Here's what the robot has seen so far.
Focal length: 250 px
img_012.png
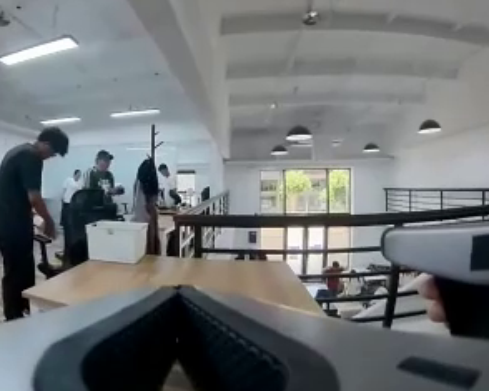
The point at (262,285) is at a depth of 119 cm.
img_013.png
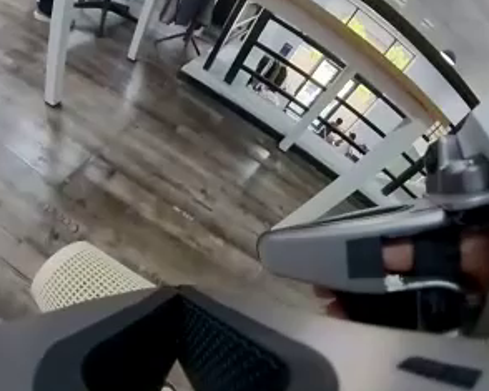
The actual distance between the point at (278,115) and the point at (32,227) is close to 155 cm.
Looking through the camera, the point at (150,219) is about 81 cm away.
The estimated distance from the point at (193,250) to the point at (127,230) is 24 cm.
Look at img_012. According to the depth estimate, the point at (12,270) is 133 cm from the camera.
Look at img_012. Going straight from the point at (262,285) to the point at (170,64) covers 154 cm.
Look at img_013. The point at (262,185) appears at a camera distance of 127 cm.
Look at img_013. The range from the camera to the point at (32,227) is 55 cm.
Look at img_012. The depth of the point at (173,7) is 100 cm.
